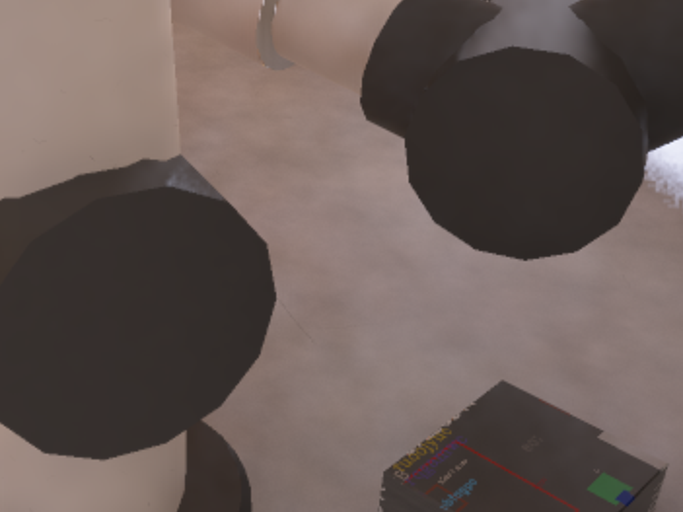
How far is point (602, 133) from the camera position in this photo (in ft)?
1.458

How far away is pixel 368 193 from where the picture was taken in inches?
27.70

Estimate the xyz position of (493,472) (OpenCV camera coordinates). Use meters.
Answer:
(0.059, 0.086, 0.444)

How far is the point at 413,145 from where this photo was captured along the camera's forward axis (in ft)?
1.537

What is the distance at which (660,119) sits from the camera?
46.9cm

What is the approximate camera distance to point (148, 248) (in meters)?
0.300

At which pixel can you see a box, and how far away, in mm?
(522,499), 432 mm

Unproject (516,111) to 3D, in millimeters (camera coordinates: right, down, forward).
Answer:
(69, -58, 449)

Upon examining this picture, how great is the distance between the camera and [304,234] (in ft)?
2.137

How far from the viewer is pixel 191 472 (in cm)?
41.4

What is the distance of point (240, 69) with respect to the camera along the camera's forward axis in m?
0.877
